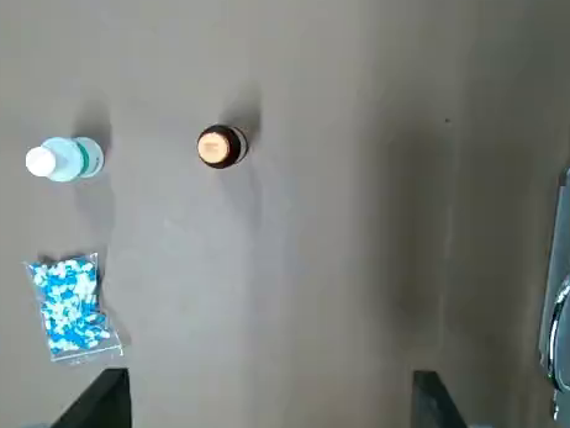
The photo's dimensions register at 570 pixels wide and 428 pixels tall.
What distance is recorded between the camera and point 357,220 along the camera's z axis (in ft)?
1.857

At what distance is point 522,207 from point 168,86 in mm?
435

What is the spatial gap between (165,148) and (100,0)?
177mm

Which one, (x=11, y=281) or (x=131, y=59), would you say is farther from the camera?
(x=11, y=281)

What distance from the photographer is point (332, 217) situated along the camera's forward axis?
56.7cm

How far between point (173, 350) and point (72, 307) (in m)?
0.134

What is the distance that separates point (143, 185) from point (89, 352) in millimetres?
224

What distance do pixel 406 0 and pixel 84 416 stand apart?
532 mm

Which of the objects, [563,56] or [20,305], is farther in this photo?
[20,305]

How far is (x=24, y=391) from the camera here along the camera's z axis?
0.619 metres

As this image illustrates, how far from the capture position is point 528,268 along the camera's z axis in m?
0.565

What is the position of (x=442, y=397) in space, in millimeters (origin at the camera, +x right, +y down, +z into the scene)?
(40, 46, 118)

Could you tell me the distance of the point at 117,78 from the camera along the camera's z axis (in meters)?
0.553

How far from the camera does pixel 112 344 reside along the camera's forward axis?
601 mm

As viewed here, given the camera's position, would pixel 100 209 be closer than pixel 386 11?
No

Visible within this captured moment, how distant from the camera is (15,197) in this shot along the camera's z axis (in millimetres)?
580

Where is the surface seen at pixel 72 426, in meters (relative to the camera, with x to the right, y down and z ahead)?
(-0.048, 0.048, 0.108)

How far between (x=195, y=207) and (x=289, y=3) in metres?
0.255

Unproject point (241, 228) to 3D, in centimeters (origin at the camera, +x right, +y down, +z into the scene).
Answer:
(-5.2, 1.8, 57.4)

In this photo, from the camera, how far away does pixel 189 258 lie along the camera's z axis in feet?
1.911

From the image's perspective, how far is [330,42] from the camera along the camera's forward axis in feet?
1.758
